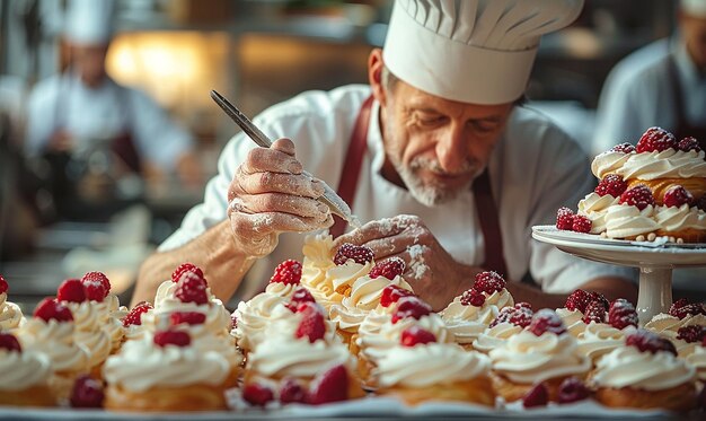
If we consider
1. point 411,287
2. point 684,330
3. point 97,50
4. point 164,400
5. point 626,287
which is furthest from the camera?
point 97,50

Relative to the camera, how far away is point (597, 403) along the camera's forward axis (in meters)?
1.93

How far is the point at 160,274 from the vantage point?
2.99m

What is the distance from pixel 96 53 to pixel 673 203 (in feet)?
16.7

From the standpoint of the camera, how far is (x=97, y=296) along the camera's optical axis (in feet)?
7.32

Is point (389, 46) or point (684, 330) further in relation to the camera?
point (389, 46)

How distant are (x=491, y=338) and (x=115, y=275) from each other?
8.67ft

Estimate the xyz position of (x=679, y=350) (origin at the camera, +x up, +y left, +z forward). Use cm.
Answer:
(-29, -68, 216)

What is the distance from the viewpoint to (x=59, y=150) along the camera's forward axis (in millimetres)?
6328

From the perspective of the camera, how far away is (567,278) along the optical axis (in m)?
3.26

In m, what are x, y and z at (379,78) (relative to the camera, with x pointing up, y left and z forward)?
(0.42, -0.08, 3.25)

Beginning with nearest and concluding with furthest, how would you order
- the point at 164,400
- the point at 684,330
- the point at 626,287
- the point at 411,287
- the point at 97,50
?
1. the point at 164,400
2. the point at 684,330
3. the point at 411,287
4. the point at 626,287
5. the point at 97,50

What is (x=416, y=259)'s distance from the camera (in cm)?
276

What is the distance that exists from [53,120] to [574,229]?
16.5 ft

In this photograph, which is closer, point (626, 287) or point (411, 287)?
point (411, 287)

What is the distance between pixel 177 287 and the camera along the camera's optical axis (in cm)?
211

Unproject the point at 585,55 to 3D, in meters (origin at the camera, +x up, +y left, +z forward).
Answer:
(1.01, -1.53, 6.75)

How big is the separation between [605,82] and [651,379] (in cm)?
523

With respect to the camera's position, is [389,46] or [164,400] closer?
[164,400]

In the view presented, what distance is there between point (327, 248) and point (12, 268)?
2.76 m

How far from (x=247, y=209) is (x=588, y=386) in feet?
3.39

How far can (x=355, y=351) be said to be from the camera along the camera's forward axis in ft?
7.45

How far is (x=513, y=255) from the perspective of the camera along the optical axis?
11.0 ft
